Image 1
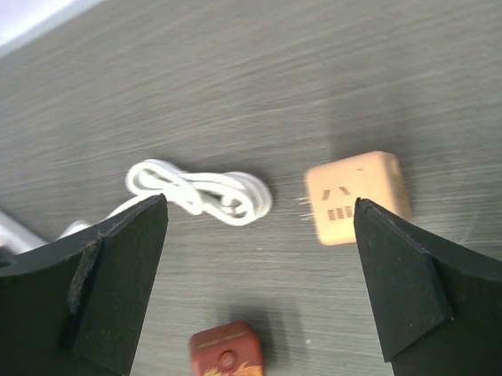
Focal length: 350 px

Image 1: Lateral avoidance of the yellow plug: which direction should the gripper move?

Left

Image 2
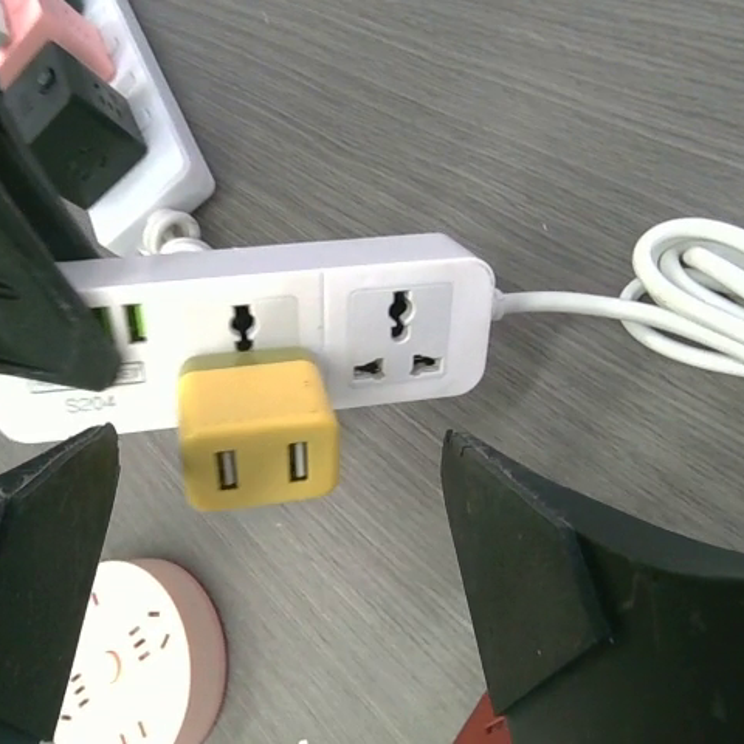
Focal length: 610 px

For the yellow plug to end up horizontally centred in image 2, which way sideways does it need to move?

Right

